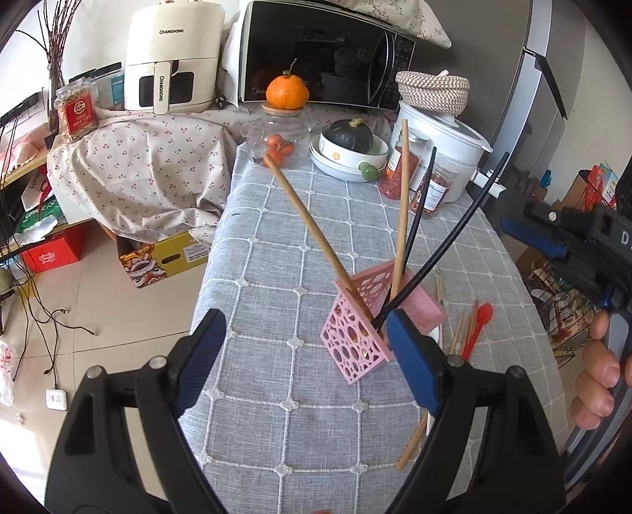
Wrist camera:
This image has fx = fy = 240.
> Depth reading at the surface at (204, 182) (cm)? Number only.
54.2
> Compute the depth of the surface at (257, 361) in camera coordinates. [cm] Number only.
22.9
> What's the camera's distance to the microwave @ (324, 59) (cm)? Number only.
43.0
